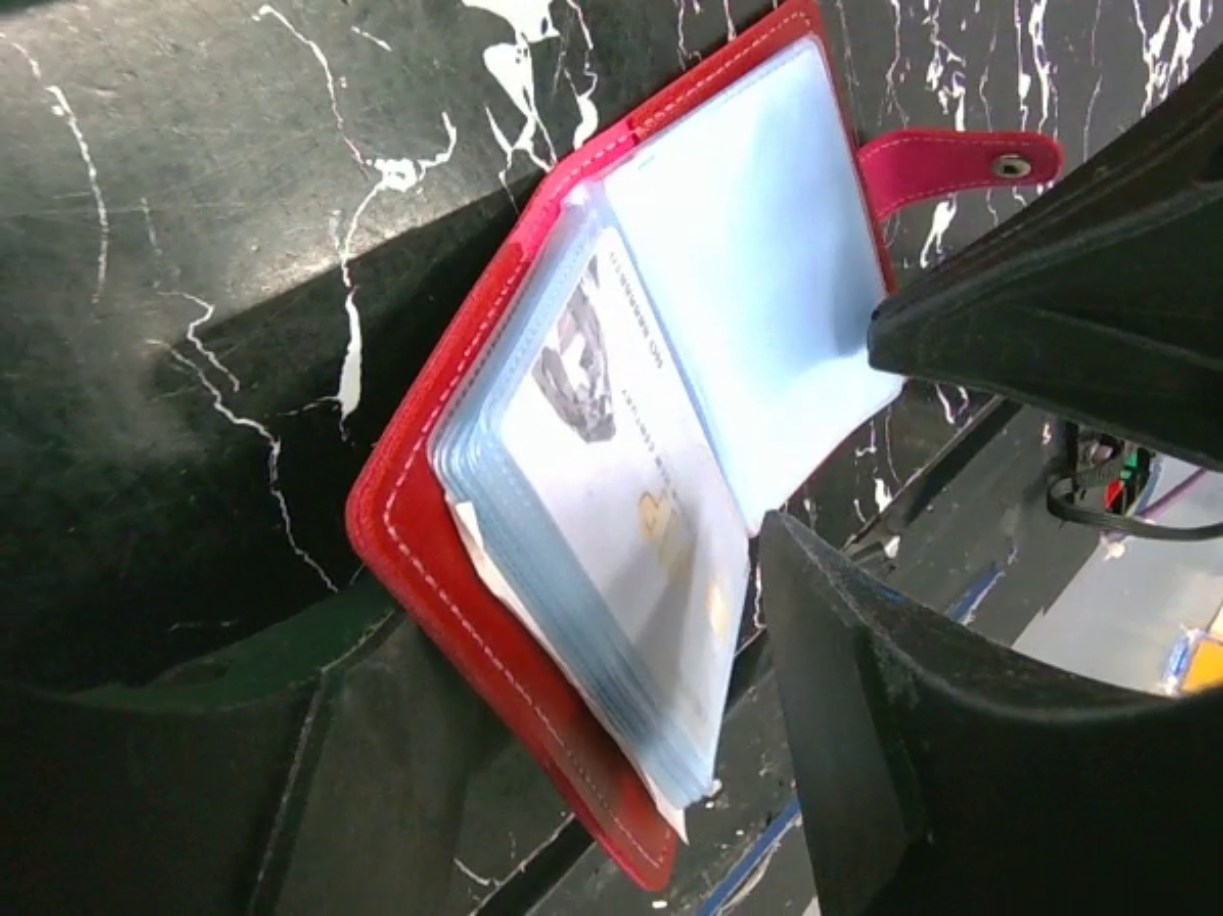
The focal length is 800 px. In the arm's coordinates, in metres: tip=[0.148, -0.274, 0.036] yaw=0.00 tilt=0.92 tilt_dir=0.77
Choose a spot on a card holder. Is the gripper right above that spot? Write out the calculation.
Card holder: at (405, 538)
Spot straight below the gripper: (629, 529)
Gap right in the picture ≈ -0.054 m
Gap up in the picture ≈ 0.020 m
Picture right, in the arm's axes = (cos(yaw), sin(yaw)) = (cos(0.00), sin(0.00)) = (1.000, 0.000)
Picture up, in the arm's axes = (-sin(yaw), cos(yaw)) = (0.000, 1.000)
Move = gap right · picture right + gap up · picture up = -0.054 · (1.000, 0.000) + 0.020 · (0.000, 1.000) = (-0.054, 0.020) m
Target = tip + move = (0.148, -0.274) + (-0.054, 0.020) = (0.094, -0.254) m
Distance to move = √((-0.054)² + 0.020²) = 0.058 m
Lined up (within 0.02 m)? 0.058 ≥ 0.02, so no
